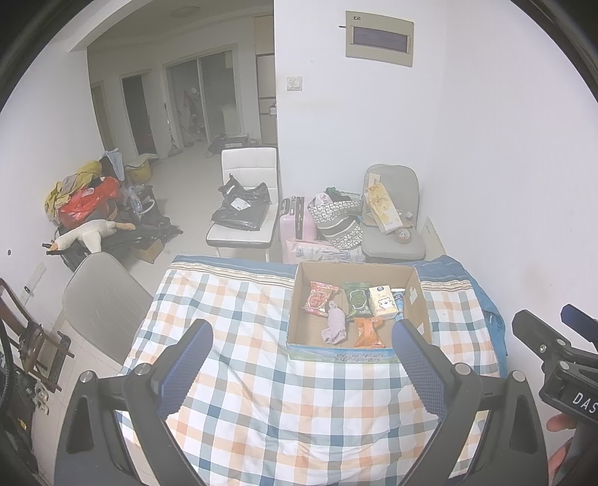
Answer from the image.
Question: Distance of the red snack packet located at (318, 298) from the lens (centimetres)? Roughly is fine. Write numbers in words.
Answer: sixty-two centimetres

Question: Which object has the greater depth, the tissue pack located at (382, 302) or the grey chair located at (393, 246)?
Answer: the grey chair

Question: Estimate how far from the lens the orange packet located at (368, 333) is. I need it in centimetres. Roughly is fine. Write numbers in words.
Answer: fifty-two centimetres

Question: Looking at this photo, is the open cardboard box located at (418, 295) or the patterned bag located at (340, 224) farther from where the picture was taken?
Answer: the patterned bag

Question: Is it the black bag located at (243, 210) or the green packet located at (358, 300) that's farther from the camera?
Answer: the black bag

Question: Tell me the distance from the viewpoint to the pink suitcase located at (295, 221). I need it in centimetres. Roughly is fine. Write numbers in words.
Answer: one hundred thirty-five centimetres

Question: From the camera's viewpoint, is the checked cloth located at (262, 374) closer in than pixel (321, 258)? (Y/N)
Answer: Y

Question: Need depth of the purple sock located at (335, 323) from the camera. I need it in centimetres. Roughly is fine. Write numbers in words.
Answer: fifty-five centimetres

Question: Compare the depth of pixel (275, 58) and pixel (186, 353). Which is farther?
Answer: pixel (275, 58)

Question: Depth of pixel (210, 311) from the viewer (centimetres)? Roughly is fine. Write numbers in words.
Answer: sixty-one centimetres

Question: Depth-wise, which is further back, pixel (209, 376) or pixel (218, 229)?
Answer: pixel (218, 229)

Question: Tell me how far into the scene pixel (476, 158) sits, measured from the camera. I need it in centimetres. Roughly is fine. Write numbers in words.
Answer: seventy centimetres

